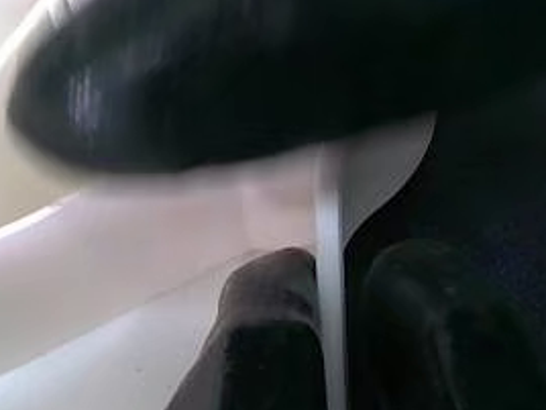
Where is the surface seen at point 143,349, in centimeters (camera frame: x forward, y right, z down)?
(13.4, -2.1, 2.3)

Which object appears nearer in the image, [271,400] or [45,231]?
[271,400]

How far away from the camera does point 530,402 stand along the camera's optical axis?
0.211ft

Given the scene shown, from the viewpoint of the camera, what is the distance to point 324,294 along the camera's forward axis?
89 millimetres

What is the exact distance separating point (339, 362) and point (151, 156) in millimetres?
27

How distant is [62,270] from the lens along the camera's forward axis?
0.13 meters

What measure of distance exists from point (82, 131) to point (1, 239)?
0.05m

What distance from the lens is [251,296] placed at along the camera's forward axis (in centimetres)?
8.4

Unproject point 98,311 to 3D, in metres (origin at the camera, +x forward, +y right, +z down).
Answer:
(0.137, -0.029, 0.017)

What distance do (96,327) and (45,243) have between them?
0.02 m

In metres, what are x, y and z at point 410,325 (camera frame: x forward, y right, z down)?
(0.076, 0.013, 0.011)

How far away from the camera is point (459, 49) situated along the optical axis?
0.07 m

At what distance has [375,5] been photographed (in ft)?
0.22

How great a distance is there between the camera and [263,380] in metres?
0.07

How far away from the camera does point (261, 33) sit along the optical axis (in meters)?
0.07

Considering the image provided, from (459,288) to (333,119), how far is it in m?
0.02

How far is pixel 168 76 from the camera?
0.07m
